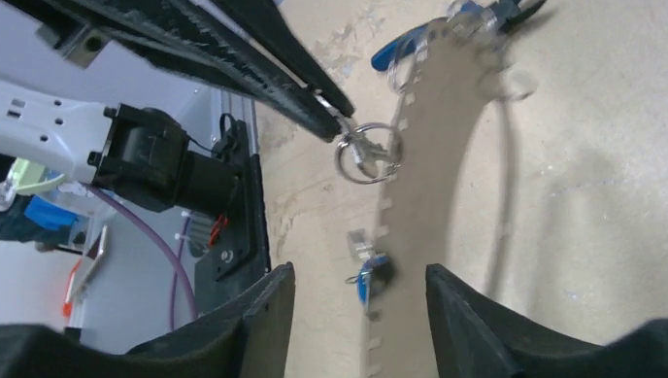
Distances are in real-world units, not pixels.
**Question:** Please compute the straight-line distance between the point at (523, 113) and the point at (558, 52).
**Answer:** around 4.3cm

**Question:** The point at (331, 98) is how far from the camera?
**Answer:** around 12.6cm

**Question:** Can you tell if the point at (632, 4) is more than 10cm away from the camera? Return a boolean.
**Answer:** true

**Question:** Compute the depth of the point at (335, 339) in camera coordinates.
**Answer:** around 32.3cm

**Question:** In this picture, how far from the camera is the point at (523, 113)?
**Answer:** around 26.1cm

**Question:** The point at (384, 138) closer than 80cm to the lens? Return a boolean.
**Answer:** true

